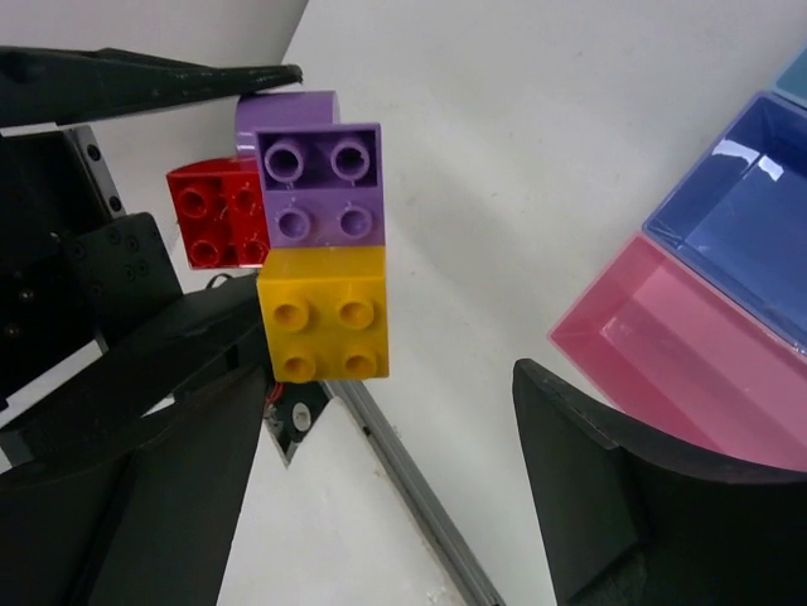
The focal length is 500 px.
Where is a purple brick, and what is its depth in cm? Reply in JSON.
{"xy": [320, 171], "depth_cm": 13.0}
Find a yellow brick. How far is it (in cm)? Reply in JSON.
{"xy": [323, 296], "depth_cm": 12.3}
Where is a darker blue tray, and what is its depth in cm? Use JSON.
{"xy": [733, 220], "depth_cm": 27.2}
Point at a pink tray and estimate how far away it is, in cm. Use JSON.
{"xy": [673, 352], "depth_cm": 29.2}
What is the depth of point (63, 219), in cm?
18.4
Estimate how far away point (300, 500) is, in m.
0.540
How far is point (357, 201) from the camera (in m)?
0.130
